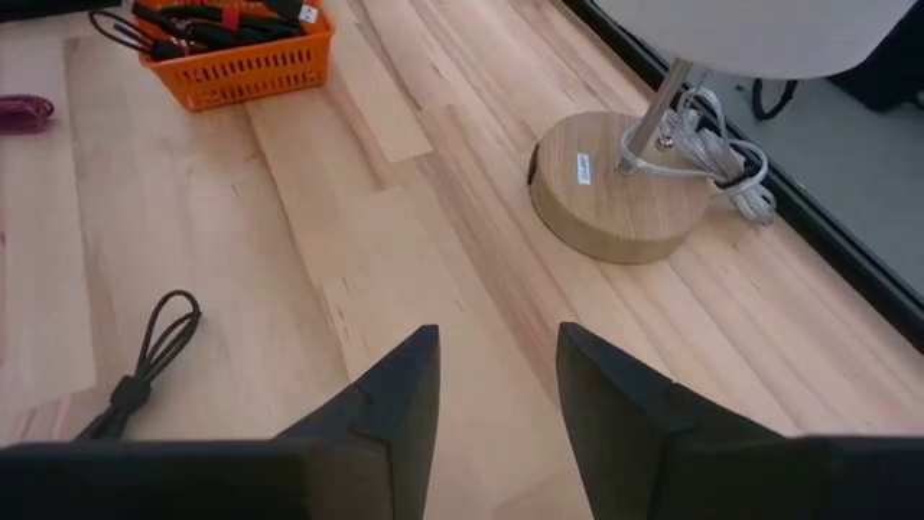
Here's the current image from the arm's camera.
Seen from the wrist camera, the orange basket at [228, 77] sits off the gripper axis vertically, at 6 centimetres up.
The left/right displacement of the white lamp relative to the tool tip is 11 centimetres to the right.
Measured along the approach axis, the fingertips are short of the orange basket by 32 centimetres.
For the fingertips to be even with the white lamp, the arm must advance 25 centimetres.
